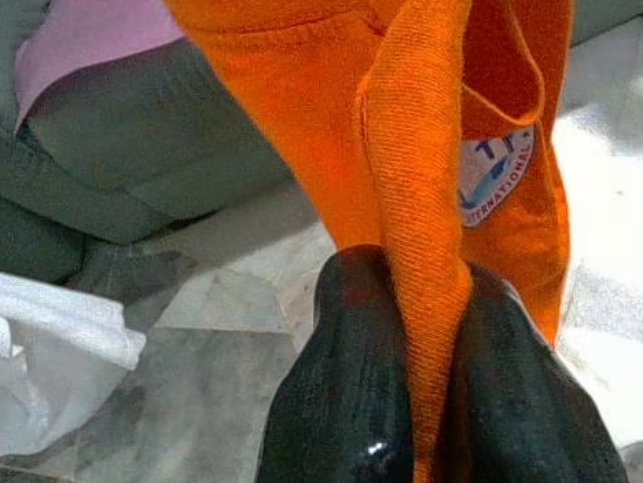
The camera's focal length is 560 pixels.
### Let me know the depth of point column 425, row 92. I need it in centimeters. Format: JSON
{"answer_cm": 7.4}

### Please tell me the depth of the orange cloth located at column 429, row 231 as seen from the camera. I need it in centimeters. Format: JSON
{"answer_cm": 7.1}

### Could you check if point column 88, row 315 is closer to the camera than 100 centimeters? Format: JSON
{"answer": true}

